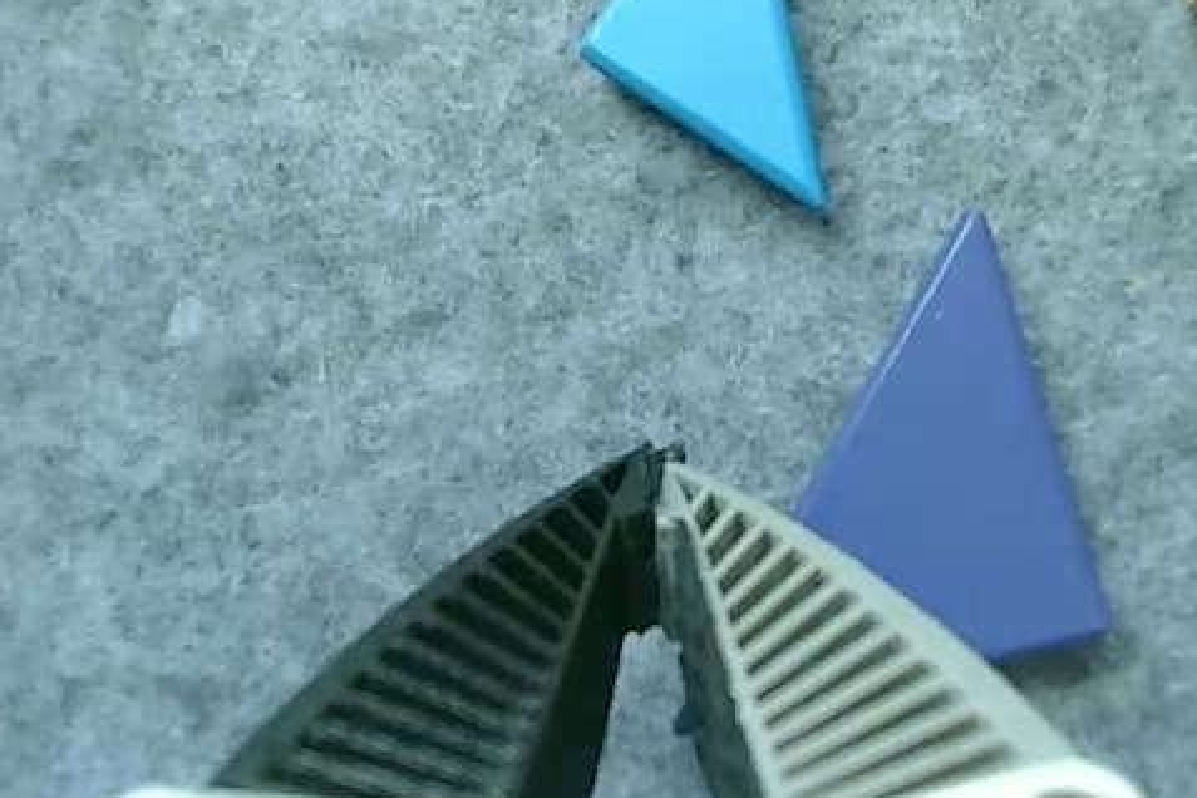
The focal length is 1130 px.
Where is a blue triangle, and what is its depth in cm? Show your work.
Position in the image: (691, 33)
Opposite edges: (584, 46), (783, 7)
Apparent size = √((783 - 584)² + (46 - 7)²) = 203 px
Real size ≈ 2.3 cm
Depth = focal length × real size / apparent size = 1130 × 2.3 / 203 = 12.8 cm
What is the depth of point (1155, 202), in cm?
12.6
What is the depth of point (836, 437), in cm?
12.3
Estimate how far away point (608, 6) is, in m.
0.131
